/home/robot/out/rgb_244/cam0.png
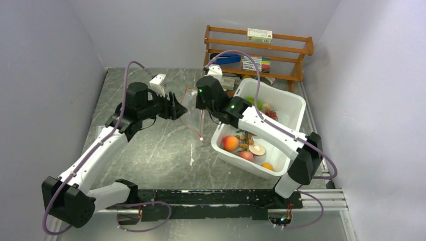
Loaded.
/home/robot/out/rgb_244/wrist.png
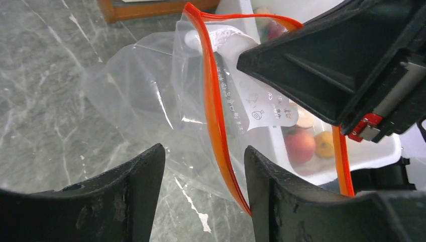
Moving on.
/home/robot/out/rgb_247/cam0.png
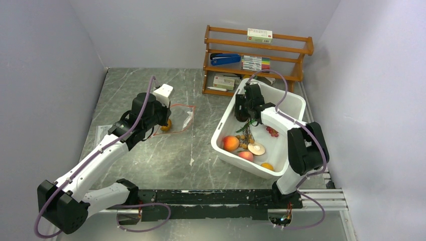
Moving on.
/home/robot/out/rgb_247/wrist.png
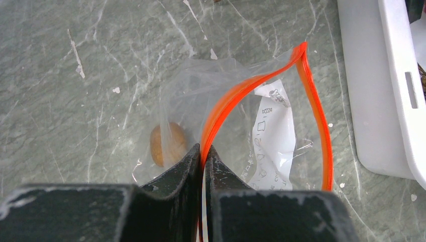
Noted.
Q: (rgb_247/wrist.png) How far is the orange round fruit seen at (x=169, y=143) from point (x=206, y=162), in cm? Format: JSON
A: {"result_cm": 25.3}
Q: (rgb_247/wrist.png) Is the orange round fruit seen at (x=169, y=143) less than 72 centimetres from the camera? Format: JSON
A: {"result": true}
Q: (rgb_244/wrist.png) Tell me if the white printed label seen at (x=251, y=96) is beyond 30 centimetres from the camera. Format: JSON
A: {"result": false}
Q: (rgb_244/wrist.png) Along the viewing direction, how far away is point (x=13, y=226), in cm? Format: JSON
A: {"result_cm": 4.1}
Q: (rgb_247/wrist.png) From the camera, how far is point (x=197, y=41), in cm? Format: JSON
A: {"result_cm": 38.4}
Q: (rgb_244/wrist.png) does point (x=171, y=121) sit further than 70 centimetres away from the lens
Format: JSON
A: {"result": false}
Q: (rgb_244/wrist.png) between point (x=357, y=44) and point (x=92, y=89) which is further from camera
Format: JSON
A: {"result": "point (x=92, y=89)"}
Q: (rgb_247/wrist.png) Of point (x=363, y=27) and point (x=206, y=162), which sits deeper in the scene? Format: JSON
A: {"result": "point (x=363, y=27)"}
